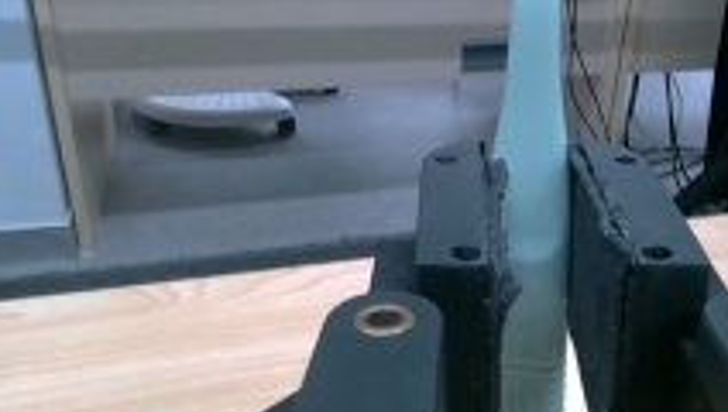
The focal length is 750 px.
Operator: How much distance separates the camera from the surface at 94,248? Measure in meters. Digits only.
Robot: 1.58
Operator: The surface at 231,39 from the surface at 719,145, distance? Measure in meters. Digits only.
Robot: 1.02
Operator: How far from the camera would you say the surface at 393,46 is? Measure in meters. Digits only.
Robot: 1.51
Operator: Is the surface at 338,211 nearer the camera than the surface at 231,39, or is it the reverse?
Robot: surface at 231,39
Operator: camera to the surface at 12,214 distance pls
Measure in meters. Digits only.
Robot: 1.50
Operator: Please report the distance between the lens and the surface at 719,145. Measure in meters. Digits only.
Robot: 1.50
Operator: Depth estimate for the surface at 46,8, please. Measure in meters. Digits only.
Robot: 1.35
